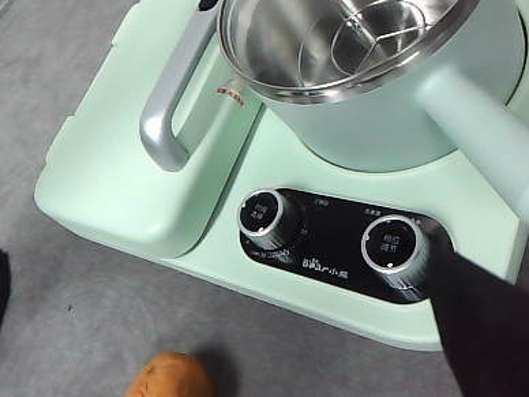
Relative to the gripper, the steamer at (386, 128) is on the right.
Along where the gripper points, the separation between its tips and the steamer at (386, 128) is 19.3cm.
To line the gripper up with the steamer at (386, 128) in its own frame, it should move 8.7cm right and 4.9cm down.
